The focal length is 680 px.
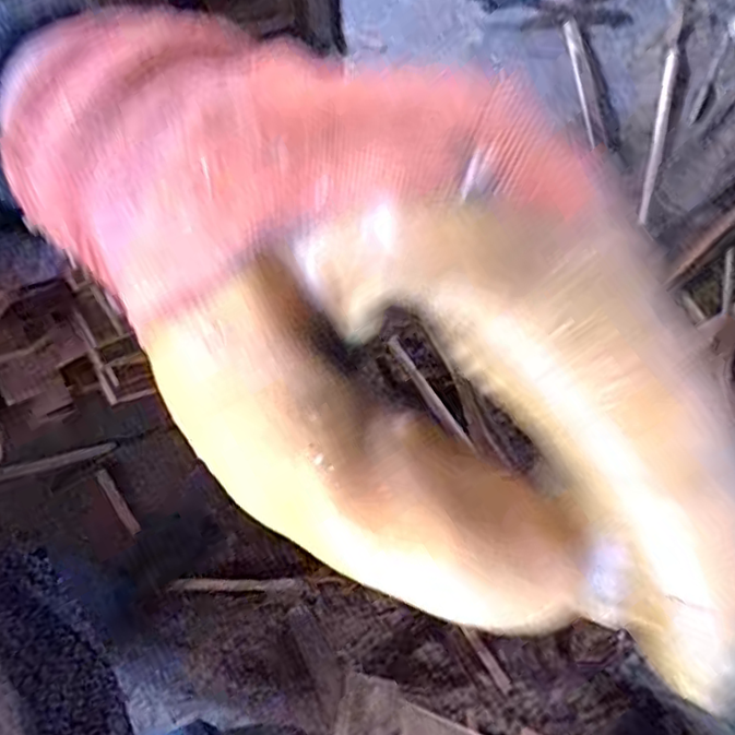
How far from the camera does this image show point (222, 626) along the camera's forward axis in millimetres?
1229

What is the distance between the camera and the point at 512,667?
1.213 metres

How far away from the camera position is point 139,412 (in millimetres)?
1223

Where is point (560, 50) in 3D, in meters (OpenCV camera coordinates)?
(0.512, -0.839, 1.802)

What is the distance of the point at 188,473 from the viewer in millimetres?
1283

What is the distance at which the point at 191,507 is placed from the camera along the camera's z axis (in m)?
1.282

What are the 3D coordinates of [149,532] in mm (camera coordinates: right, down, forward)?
(-410, 309, 1280)

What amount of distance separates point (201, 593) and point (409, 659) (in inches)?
15.31

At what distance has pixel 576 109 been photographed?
5.651ft

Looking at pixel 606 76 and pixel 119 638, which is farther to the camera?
pixel 606 76

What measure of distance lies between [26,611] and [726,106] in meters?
1.868

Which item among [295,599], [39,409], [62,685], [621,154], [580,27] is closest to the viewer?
[62,685]

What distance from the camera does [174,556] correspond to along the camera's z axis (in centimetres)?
126.1

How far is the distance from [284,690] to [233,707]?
0.304ft

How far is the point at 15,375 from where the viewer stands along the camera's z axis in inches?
40.34

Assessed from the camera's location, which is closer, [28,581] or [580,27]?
[28,581]

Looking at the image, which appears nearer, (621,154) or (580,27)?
(621,154)

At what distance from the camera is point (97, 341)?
3.435 feet

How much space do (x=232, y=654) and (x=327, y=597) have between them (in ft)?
0.633

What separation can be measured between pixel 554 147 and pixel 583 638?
1.186 meters

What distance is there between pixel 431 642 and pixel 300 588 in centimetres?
25.4

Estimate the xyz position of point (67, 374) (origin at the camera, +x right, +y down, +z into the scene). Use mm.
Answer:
(-472, 10, 1073)

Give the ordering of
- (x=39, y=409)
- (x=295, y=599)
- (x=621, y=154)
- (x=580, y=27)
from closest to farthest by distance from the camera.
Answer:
(x=39, y=409) < (x=295, y=599) < (x=621, y=154) < (x=580, y=27)
